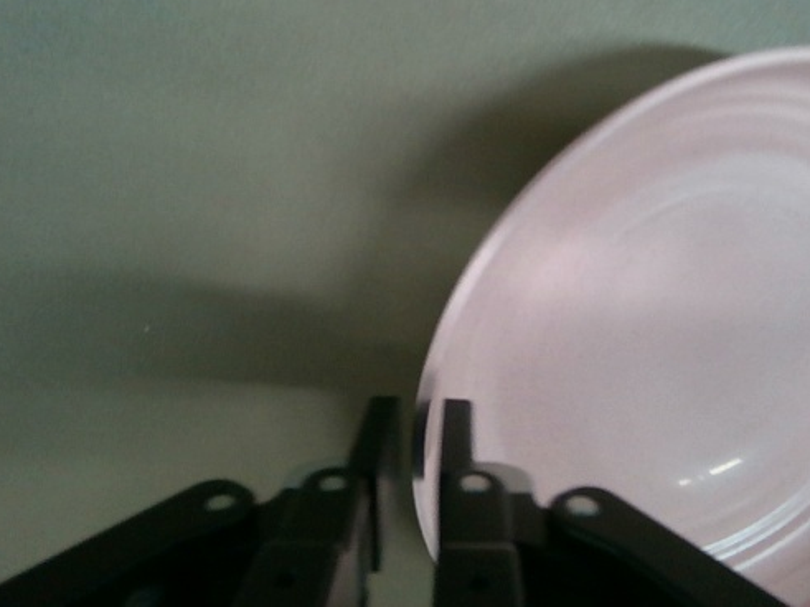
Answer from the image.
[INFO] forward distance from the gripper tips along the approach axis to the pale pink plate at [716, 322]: 1.2 in
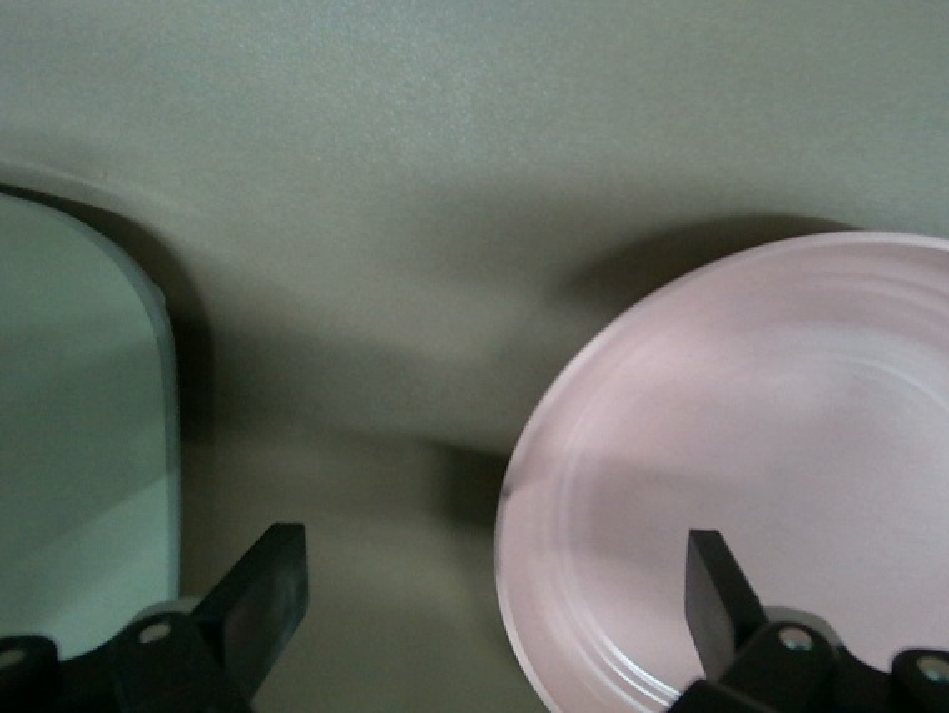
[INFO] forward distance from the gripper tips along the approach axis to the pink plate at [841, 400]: 1.5 in
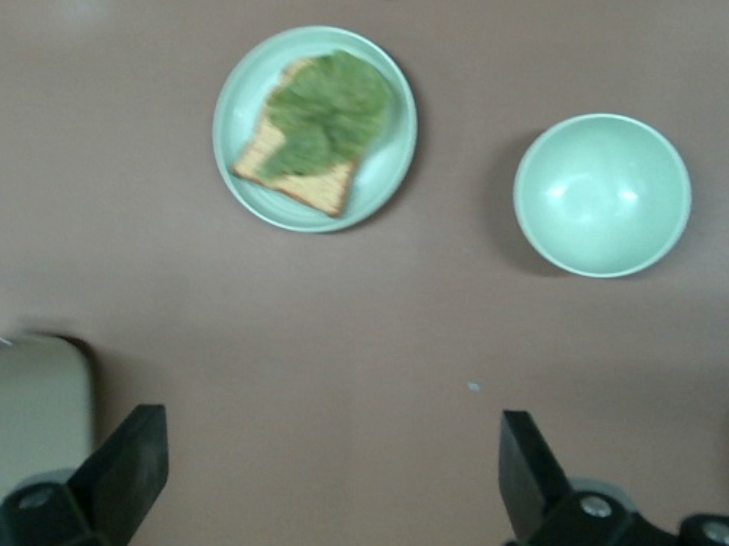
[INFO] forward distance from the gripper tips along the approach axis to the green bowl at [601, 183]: 13.5 in
